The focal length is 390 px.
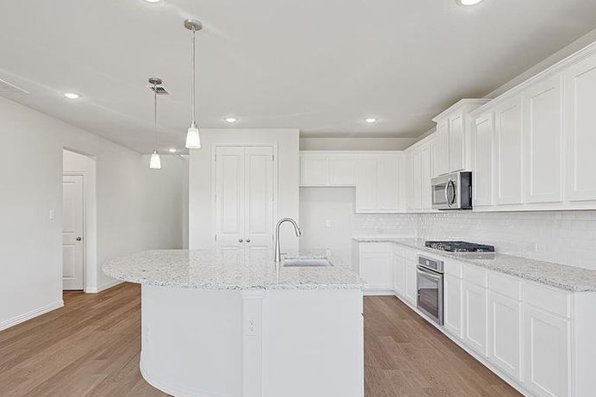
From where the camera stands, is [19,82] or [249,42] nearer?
[249,42]

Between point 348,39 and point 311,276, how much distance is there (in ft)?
5.73

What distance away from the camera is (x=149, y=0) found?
7.94ft

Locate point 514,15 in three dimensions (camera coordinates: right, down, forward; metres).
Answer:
(1.39, -1.17, 2.60)

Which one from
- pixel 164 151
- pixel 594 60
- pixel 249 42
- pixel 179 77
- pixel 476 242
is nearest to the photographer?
pixel 594 60

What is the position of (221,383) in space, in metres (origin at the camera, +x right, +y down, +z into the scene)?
(-0.50, 1.22, 2.53)

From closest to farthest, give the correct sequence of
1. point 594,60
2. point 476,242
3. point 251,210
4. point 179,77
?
point 594,60, point 179,77, point 476,242, point 251,210

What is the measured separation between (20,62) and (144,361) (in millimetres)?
2671

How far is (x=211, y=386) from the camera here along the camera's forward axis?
2553 millimetres

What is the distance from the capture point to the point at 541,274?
2.55m

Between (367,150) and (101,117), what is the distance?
396 centimetres

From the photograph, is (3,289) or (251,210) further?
(251,210)

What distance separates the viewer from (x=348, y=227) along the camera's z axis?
6.57 meters

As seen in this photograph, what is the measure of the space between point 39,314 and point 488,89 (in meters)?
5.85

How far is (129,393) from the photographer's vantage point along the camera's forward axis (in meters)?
2.74

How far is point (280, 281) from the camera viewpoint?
227 cm

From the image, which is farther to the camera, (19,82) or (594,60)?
(19,82)

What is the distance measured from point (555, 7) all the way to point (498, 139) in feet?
3.84

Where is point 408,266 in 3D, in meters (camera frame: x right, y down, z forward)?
(1.46, 0.90, 5.16)

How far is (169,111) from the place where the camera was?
193 inches

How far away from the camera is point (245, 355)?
2.25m

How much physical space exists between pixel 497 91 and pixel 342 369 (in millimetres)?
3352

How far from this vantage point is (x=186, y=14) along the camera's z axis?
2.59m
